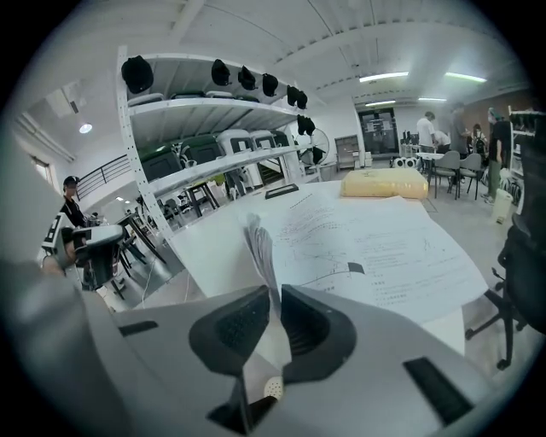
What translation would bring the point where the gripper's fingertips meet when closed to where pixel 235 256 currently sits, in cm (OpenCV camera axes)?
(-7.6, 1.9, 14.4)

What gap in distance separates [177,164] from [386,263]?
3.394 feet

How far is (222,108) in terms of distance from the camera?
0.752m

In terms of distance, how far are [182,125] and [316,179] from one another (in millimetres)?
1741

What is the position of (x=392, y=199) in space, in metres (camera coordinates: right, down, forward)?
(0.278, -0.052, 0.243)

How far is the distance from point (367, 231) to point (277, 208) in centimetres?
27.8

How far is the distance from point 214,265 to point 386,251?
29.6 centimetres

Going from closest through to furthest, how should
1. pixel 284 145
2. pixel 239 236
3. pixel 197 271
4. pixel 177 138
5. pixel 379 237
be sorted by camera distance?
1. pixel 379 237
2. pixel 197 271
3. pixel 239 236
4. pixel 177 138
5. pixel 284 145

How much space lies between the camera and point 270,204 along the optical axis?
48.2 cm

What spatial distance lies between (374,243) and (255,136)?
51.11 inches

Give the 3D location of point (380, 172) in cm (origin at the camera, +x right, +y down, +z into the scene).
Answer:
(30.9, -14.3, 30.5)

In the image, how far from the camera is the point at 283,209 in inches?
15.42

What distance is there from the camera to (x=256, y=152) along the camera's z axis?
910 millimetres

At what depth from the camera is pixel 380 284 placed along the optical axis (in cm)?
11.6

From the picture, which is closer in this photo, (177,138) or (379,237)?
(379,237)

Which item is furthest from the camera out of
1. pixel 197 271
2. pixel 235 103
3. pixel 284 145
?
pixel 284 145

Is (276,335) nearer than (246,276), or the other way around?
(276,335)

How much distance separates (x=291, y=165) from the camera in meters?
2.101

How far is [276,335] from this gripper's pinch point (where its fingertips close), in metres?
0.071

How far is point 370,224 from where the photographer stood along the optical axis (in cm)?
19.5

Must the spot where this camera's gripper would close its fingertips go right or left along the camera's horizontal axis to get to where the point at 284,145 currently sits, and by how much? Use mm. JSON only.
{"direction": "right", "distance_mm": 114}

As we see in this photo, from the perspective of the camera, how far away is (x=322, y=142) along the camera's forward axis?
236.5 centimetres

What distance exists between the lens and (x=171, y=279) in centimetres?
102.3

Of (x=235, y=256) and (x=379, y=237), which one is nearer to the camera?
(x=379, y=237)

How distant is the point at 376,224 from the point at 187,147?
40.94 inches

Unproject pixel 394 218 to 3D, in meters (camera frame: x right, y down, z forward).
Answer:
(0.219, -0.005, 0.187)

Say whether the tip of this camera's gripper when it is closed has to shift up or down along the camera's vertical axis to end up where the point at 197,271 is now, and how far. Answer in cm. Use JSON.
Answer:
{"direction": "down", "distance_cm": 5.3}
